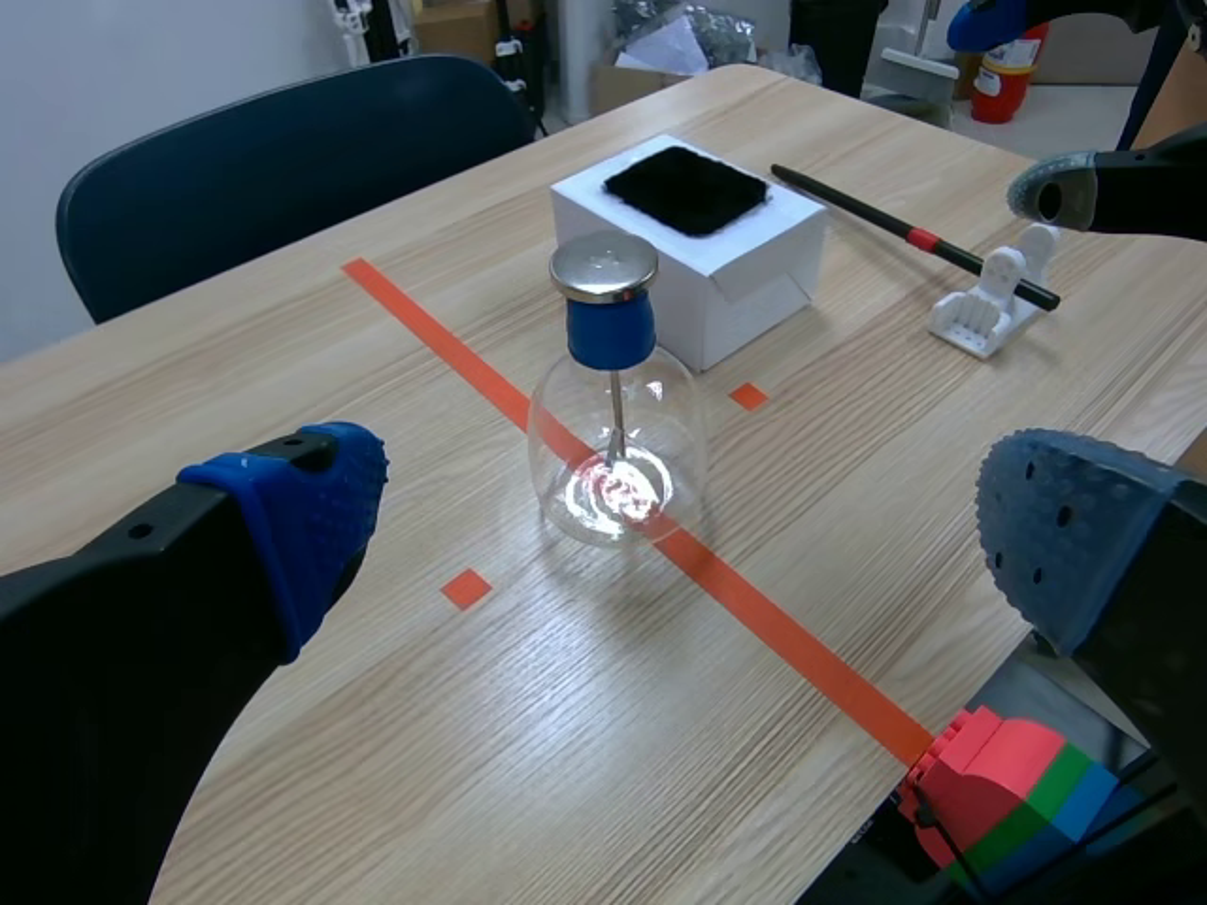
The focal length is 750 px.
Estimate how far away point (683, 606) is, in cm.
37.9
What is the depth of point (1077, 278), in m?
0.56
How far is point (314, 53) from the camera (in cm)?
169.2
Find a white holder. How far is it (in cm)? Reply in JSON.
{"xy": [977, 319], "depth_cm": 49.8}
